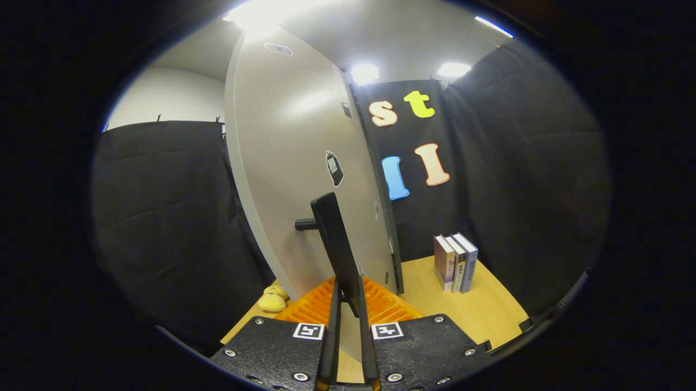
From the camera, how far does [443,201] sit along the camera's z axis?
99.1cm

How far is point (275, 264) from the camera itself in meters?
0.111

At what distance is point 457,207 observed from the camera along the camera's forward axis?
0.966 m

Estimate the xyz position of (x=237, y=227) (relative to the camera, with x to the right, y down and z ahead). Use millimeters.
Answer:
(-737, 219, 930)

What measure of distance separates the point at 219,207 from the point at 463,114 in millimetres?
1622

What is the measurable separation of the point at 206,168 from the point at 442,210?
1518mm

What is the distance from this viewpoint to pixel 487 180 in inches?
30.88

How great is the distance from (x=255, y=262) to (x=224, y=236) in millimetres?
291

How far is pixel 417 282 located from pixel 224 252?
1.056 metres

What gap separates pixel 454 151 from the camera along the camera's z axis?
0.913 metres

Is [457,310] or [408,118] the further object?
[408,118]

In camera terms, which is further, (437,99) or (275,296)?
(437,99)

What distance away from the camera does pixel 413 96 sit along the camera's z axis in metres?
0.912

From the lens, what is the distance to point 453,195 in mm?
963

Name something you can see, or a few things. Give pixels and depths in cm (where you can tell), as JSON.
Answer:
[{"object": "cabinet door", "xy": [293, 179]}, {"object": "black cloth wall", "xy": [163, 217]}, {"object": "door handle", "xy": [338, 247]}, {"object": "counter", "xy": [484, 314]}, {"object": "small dark sticker", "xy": [334, 168]}, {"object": "small yellow soft toy", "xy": [273, 299], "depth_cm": 56.1}]

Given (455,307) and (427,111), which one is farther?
(427,111)

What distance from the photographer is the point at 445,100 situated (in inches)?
33.87

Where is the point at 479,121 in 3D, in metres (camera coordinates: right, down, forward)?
(0.713, -0.494, 0.697)
